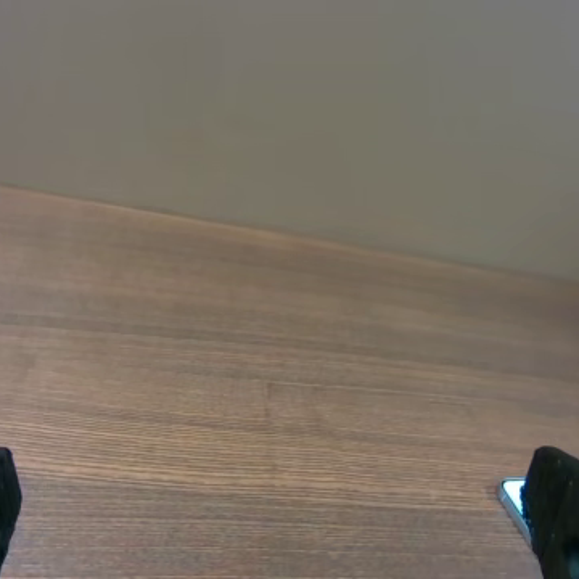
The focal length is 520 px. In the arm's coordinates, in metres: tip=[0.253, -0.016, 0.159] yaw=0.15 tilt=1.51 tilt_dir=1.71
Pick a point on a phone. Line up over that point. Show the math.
Phone: at (509, 497)
Going straight down, the gripper lands: below the picture
Offset right in the picture ≈ 0.198 m
Offset up in the picture ≈ 0.163 m
Picture right, in the arm's axes = (cos(yaw), sin(yaw)) = (cos(0.15), sin(0.15)) = (0.989, 0.149)
Picture up, in the arm's axes = (-sin(yaw), cos(yaw)) = (-0.149, 0.989)
Move = offset right * picture right + offset up * picture up = 0.198 * (0.989, 0.149) + 0.163 * (-0.149, 0.989) = (0.172, 0.191) m
Goal = tip + move = (0.253, -0.016) + (0.172, 0.191) = (0.425, 0.175) m
Distance to move = sqrt(0.172^2 + 0.191^2) = 0.257 m
Already lined up (within 0.02 m)? 0.257 >= 0.02, so no
